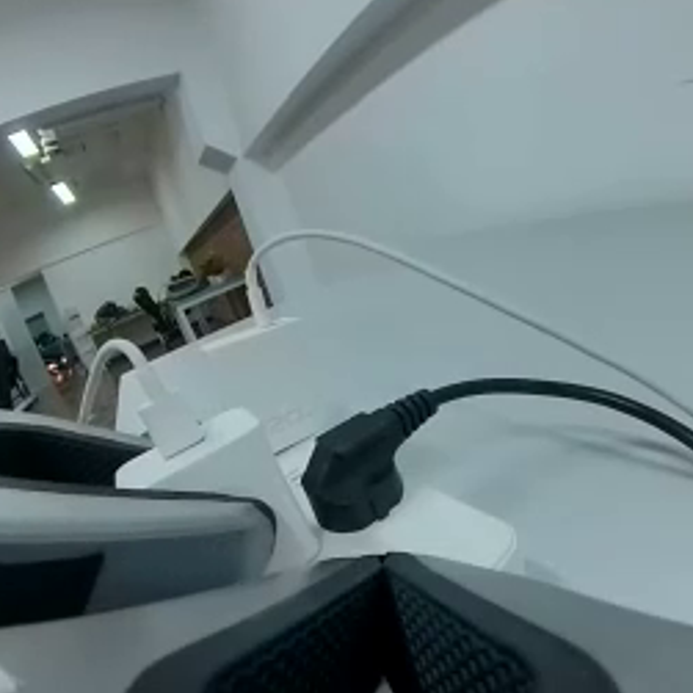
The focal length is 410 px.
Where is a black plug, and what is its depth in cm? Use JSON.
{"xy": [349, 476], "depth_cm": 13.8}
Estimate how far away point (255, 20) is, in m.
1.553
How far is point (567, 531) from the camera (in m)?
0.152
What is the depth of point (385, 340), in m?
0.476
